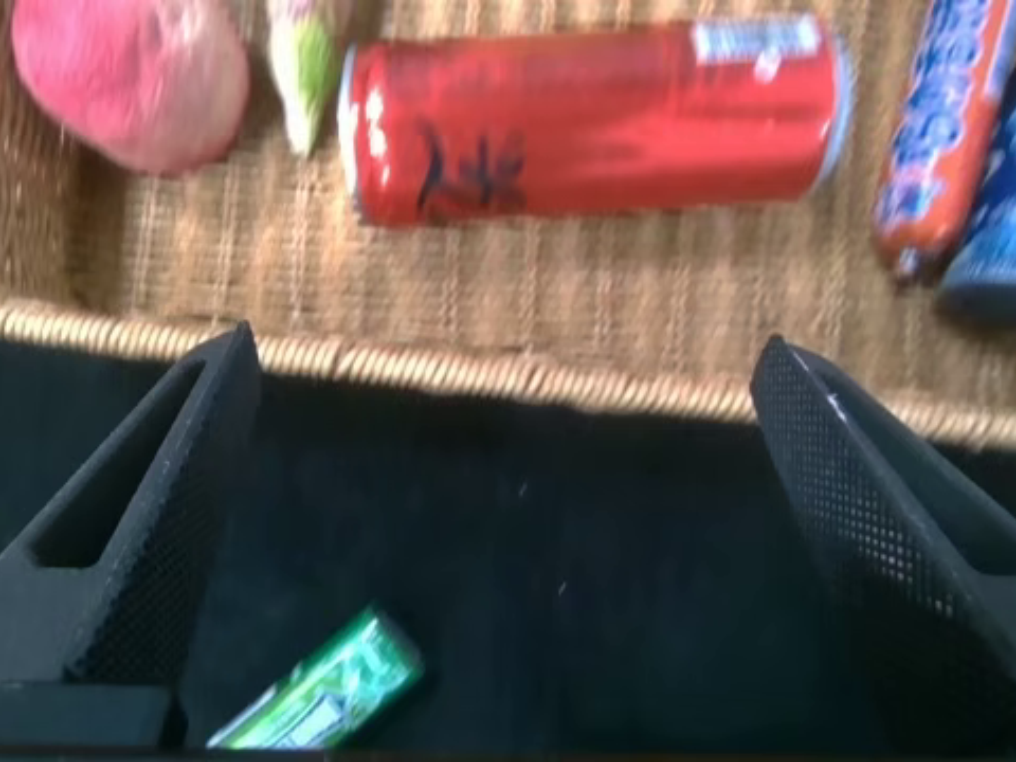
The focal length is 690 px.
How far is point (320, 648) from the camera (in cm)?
24.3
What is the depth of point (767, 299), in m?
0.254
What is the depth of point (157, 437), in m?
0.099
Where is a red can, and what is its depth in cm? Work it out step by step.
Position in the image: (597, 117)
Edge pixels: (346, 138), (838, 104)
Apparent size = sqrt((838 - 346)^2 + (138 - 104)^2) = 493 px
Real size: about 14.7 cm
Distance from the camera = focal length * real size / apparent size = 690 * 14.7 / 493 = 20.6 cm
